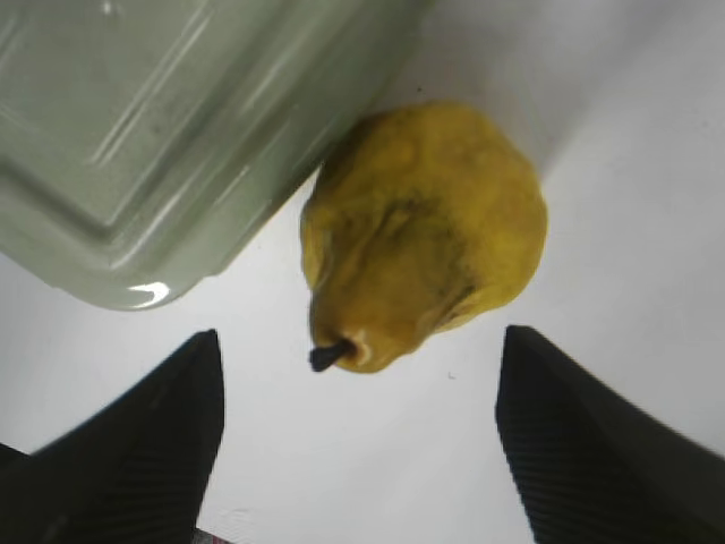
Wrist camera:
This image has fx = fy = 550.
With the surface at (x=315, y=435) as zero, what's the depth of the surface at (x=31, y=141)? Roughly -4 inches
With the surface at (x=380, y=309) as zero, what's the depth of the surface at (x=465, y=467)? Roughly 5 inches
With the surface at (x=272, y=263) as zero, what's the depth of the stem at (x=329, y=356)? Roughly -4 inches
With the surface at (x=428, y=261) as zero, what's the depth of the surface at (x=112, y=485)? Roughly -3 inches
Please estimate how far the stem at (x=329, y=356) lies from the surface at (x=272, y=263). Roughly 4 inches
